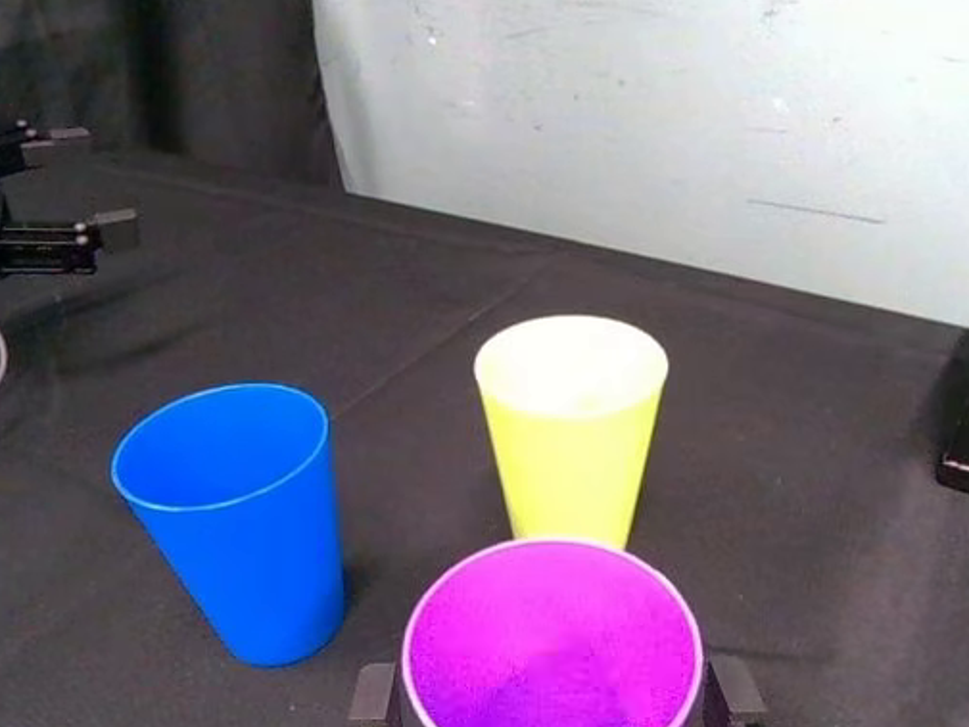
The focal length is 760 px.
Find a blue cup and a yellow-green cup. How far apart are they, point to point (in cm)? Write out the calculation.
Blue cup: at (225, 478), depth ≈ 26.4 cm
Yellow-green cup: at (570, 384), depth ≈ 28.7 cm
Difference in the image plane ≈ 12.8 cm
Depth difference = 28.7 - 26.4 = 2.3 cm
Straight-line distance = √(difference in the image plane² + depth difference²) = √(12.8² + 2.3²) = 13.0 cm
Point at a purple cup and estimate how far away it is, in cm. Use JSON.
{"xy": [555, 662], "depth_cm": 20.7}
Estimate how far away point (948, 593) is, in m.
0.269
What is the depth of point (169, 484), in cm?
24.3
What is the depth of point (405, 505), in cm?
32.3
